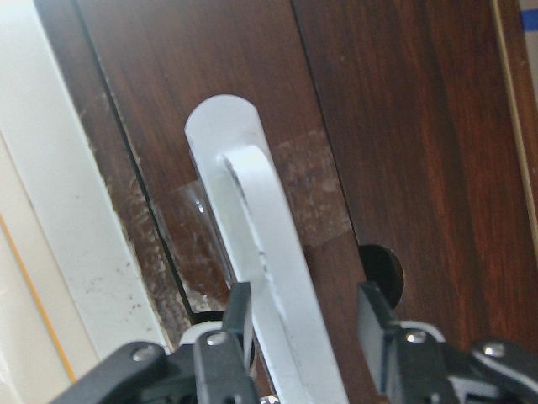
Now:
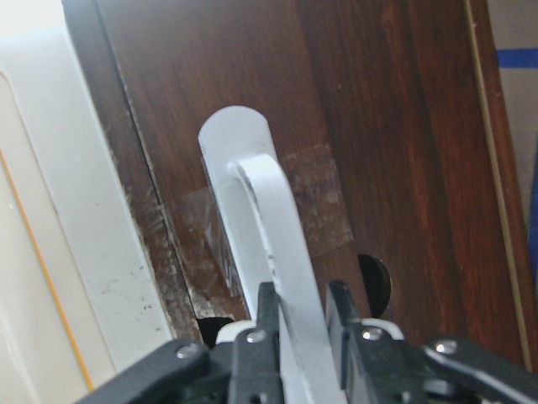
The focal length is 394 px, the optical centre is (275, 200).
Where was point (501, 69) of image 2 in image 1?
[527, 34]
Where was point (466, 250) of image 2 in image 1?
[488, 237]
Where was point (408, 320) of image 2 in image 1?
[423, 314]
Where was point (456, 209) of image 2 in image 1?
[475, 192]
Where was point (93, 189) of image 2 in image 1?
[71, 180]
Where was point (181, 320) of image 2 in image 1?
[173, 319]
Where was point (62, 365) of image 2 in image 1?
[48, 369]
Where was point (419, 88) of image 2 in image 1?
[433, 58]
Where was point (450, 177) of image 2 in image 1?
[469, 157]
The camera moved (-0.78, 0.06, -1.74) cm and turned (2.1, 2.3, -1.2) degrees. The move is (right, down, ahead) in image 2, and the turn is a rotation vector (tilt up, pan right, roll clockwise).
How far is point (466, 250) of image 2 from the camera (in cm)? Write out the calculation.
Same point in image 1: (488, 237)
Lens distortion: small
With the camera's turn undone = (488, 237) rotated by (-2.1, -2.3, 1.2) degrees = (468, 255)
Disparity in y = 255 - 250 = 5 px, too small to triangulate
Estimated depth ≈ 21.9 cm
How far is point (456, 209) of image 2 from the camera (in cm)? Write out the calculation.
Same point in image 1: (475, 192)
Lens distortion: small
With the camera's turn undone = (475, 192) rotated by (-2.1, -2.3, 1.2) degrees = (455, 210)
Disparity in x = 455 - 456 = -1 px, too small to triangulate
Estimated depth ≈ 21.5 cm
